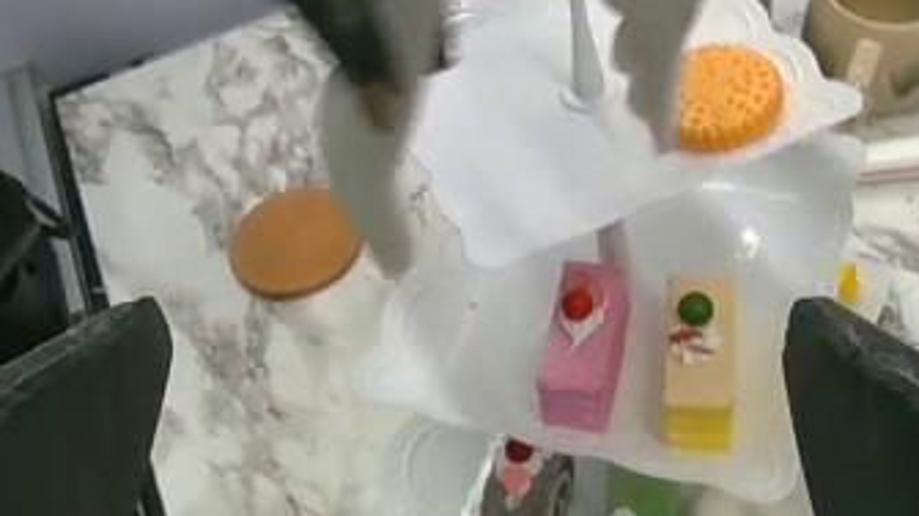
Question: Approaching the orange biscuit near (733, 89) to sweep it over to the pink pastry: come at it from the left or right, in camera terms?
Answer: right

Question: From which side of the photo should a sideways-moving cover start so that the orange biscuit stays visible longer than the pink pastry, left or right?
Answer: left

